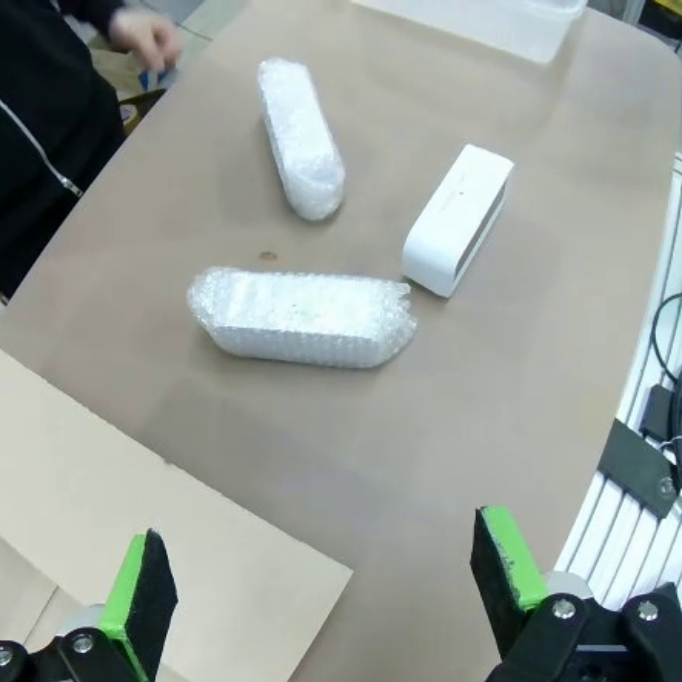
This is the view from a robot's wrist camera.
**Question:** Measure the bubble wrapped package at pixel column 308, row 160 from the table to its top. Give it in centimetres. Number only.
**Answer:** 8.0

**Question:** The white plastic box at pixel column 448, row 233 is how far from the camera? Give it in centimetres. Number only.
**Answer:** 43.3

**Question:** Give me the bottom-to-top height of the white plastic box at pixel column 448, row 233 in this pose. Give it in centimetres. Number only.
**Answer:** 7.2

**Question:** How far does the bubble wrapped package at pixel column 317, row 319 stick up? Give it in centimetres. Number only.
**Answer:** 8.1

